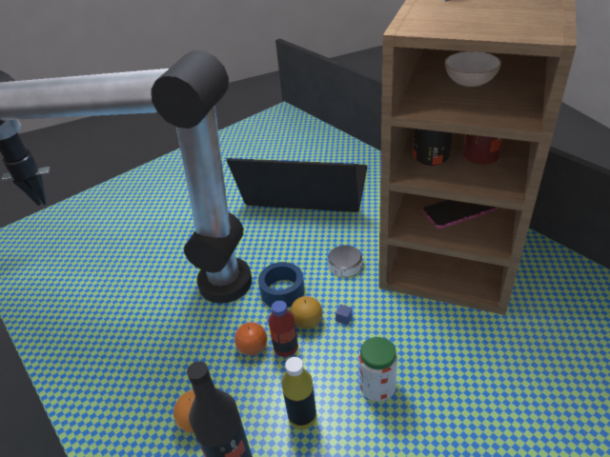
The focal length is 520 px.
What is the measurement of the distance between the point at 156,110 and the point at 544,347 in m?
0.897

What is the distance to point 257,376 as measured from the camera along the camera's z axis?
1.080m

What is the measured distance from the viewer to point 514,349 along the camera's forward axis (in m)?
1.079

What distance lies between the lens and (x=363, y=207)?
1.474 metres

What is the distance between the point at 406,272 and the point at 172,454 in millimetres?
643

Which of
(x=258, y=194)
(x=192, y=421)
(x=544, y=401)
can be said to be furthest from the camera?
(x=258, y=194)

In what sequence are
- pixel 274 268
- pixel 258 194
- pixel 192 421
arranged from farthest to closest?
1. pixel 258 194
2. pixel 274 268
3. pixel 192 421

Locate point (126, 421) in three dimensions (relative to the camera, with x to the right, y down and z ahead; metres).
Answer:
(-0.352, 0.380, 1.026)

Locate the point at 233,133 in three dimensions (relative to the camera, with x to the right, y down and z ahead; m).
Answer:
(-0.255, -0.335, 1.845)

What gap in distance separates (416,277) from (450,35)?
1.925 ft

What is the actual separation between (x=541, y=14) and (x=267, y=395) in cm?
85.0

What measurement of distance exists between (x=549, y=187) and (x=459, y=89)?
421 millimetres

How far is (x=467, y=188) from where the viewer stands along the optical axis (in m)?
0.996

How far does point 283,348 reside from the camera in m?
1.092

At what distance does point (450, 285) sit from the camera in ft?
3.948

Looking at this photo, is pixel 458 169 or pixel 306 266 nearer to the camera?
pixel 458 169

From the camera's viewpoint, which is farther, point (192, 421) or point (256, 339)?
point (256, 339)

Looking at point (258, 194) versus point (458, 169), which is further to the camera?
point (258, 194)

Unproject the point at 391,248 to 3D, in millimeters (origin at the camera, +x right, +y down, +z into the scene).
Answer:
(198, 47, 1198)

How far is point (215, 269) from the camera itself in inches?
46.22

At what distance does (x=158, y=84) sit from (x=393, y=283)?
0.678 metres

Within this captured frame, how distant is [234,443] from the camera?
0.834m

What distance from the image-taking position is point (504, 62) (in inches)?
41.96
